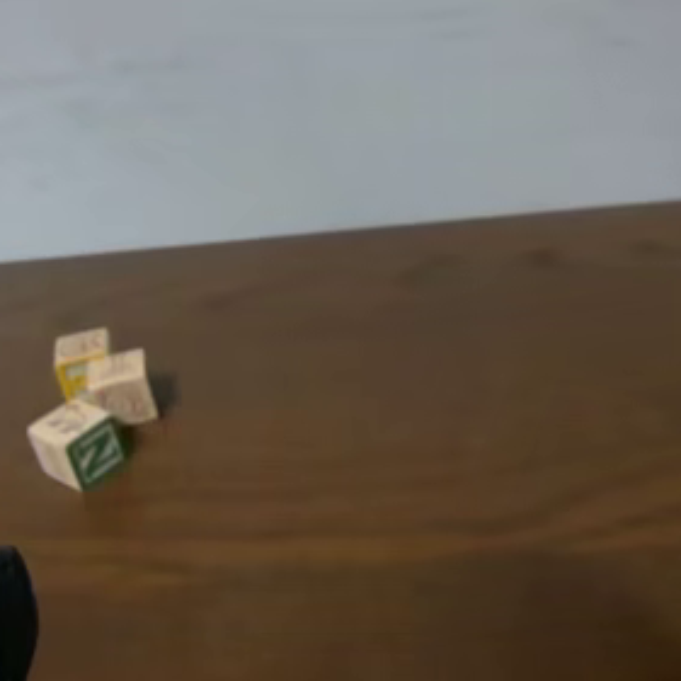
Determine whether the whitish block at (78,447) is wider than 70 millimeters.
no
